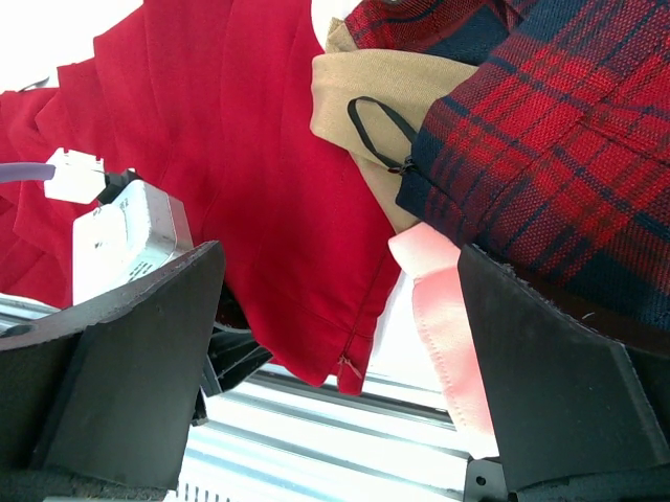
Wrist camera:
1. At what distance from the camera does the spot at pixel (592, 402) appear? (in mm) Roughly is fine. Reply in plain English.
Seen from the camera, the spot at pixel (592, 402) lies at a depth of 68 millimetres.
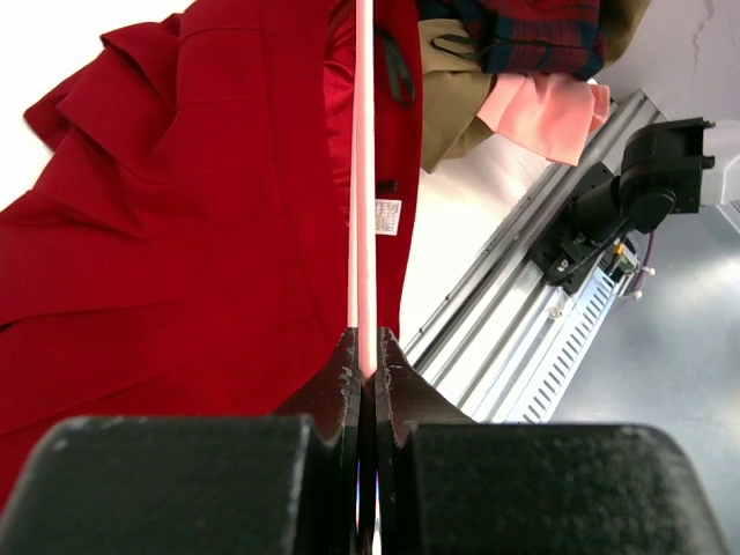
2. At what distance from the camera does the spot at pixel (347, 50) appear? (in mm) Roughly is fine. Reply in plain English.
Seen from the camera, the spot at pixel (347, 50) lies at a depth of 348 millimetres.
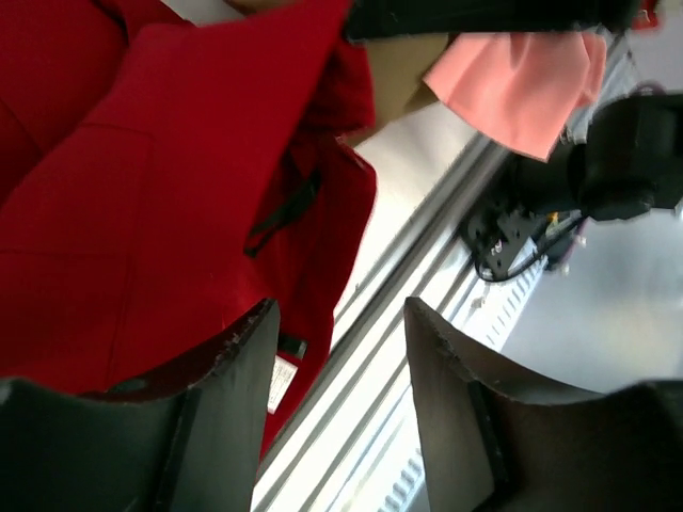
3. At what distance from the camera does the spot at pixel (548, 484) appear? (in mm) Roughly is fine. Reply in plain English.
Seen from the camera, the spot at pixel (548, 484) lies at a depth of 52 millimetres.
